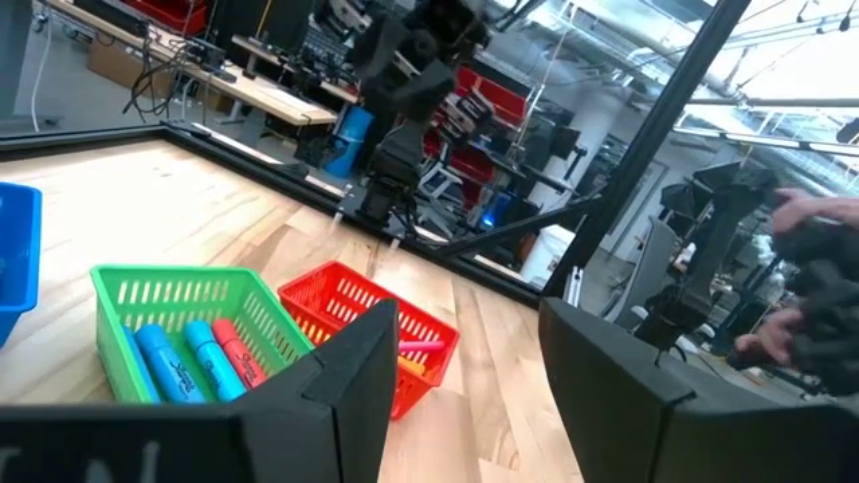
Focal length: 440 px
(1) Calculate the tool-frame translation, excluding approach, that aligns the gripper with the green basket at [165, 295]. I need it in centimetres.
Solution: left: 20.5 centimetres / down: 8.6 centimetres
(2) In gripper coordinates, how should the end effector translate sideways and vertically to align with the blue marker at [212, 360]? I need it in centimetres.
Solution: left: 16.5 centimetres / down: 12.4 centimetres
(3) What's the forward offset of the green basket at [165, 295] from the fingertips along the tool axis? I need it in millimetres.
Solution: 185 millimetres
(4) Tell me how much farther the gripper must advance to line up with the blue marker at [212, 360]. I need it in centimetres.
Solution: 16.0 centimetres
